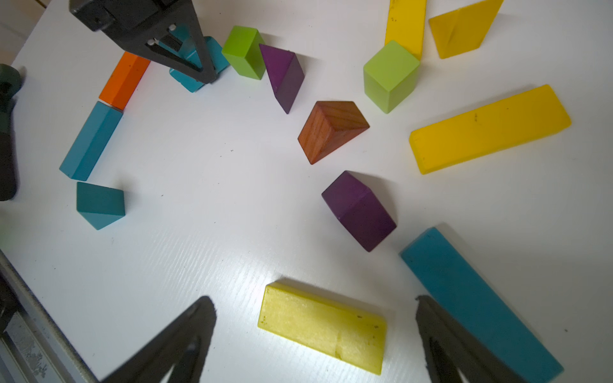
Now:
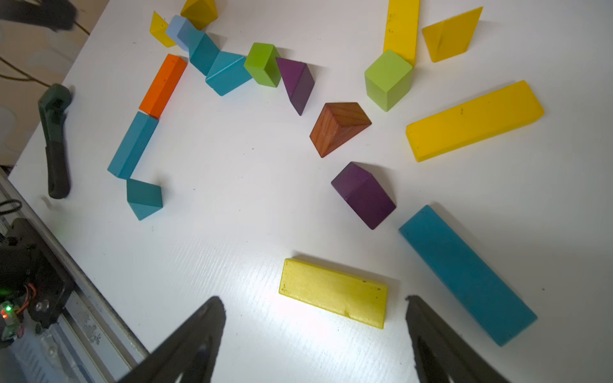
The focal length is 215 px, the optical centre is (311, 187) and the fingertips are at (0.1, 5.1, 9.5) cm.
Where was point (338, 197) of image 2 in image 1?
[329, 212]
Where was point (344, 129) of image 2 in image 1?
[338, 133]
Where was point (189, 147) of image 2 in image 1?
[157, 146]
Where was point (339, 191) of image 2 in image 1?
[330, 205]
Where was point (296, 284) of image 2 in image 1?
[278, 317]
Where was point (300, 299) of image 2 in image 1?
[282, 334]
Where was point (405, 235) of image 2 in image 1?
[406, 260]
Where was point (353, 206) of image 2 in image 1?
[346, 223]
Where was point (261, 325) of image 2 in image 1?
[237, 361]
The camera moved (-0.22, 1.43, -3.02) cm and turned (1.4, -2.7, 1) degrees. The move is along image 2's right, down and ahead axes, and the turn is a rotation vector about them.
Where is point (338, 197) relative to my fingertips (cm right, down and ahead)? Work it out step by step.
Match in image 1: (329, 212)
Lens distortion: small
Corrected for the turn = (329, 212) rotated by (-1.4, 2.7, -1) degrees = (340, 217)
Shift in y = 217 - 197 = 20 px
Pixels from centre = 217 - 187 = 30 px
Depth = (focal length * move down - pixels from centre * move ahead) / shift = (215 * 1.43 - 30 * (-3.02)) / 20 = (307.45 - (-90.6)) / 20 = 398.05 / 20 = 19.9 cm
Right of the camera ~ 2.6 cm
Down from the camera ~ 0.8 cm
From the fingertips = (right, down, depth) - fingertips = (2.6, 0.8, 19.9) - (0.1, 5.1, 9.5) = (2.5, -4.3, 10.4) cm
Between the fingers? no
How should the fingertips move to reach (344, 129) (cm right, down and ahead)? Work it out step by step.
Match in image 1: (338, 133)
Lens distortion: small
Corrected for the turn = (338, 133) rotated by (-1.4, 2.7, -1) degrees = (347, 138)
Shift in y = 138 - 129 = 9 px, too small to triangulate
Depth by eye ~ 19.5 cm
Right of the camera ~ 3.0 cm
Down from the camera ~ -4.9 cm
From the fingertips = (right, down, depth) - fingertips = (3.0, -4.9, 19.5) - (0.1, 5.1, 9.5) = (2.9, -10.0, 10.0) cm
Between the fingers? no
